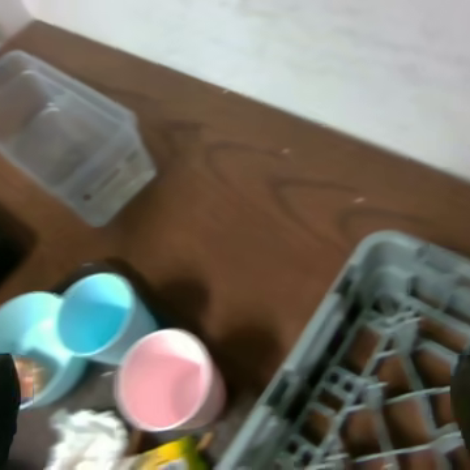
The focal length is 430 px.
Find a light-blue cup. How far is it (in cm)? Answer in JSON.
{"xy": [106, 320], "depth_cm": 40.4}
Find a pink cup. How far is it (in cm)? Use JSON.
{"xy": [170, 383], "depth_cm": 37.1}
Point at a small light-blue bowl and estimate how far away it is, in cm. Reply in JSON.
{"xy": [16, 332], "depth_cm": 46.4}
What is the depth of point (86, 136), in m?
0.64
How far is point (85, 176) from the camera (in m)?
0.47
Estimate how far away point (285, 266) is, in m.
0.45
